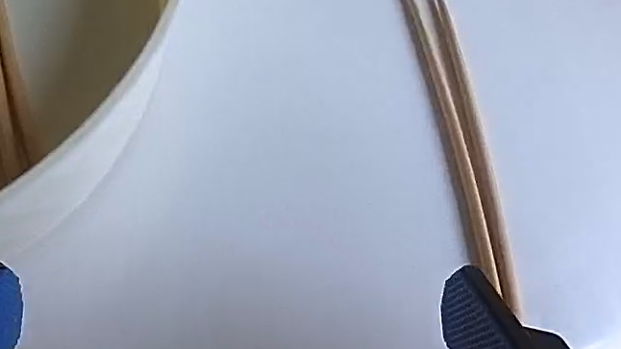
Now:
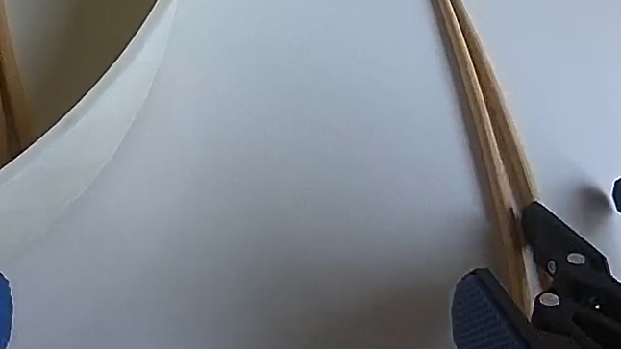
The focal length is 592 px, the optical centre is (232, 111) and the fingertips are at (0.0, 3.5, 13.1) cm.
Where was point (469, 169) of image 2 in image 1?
[447, 184]
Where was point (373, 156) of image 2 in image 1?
[357, 171]
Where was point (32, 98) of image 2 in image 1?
[38, 113]
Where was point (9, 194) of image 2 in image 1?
[19, 200]
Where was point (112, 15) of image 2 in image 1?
[112, 38]
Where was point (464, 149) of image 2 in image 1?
[442, 165]
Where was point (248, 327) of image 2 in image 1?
[244, 327]
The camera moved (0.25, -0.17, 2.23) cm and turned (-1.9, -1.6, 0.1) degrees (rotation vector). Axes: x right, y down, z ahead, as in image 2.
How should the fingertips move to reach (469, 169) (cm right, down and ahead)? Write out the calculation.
Match in image 1: (447, 184)
Lens distortion: too large to triangulate
Depth ≈ 24.3 cm
Right of the camera ≈ 10.3 cm
Down from the camera ≈ 2.5 cm
From the fingertips = (right, down, depth) - fingertips = (10.3, 2.5, 24.3) - (0.0, 3.5, 13.1) = (10.3, -1.0, 11.2) cm
Is that point where the fingertips would close? no
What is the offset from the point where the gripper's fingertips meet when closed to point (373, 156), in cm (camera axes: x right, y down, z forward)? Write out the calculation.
Match in image 1: (357, 171)
Lens distortion: small
With the camera's turn undone = (357, 171) rotated by (1.9, 1.6, -0.1) degrees = (374, 151)
Parallax in y = 151 - 156 = -5 px, too small to triangulate
Depth ≈ 24.4 cm
Right of the camera = (x - centre x) * depth / focal length = (373 - 232) * 24.4 / 592 = 5.8 cm
Down from the camera = (y - centre y) * depth / focal length = (156 - 111) * 24.4 / 592 = 1.9 cm
From the fingertips = (right, down, depth) - fingertips = (5.8, 1.9, 24.4) - (0.0, 3.5, 13.1) = (5.8, -1.6, 11.3) cm
Is that point where the fingertips would close? no
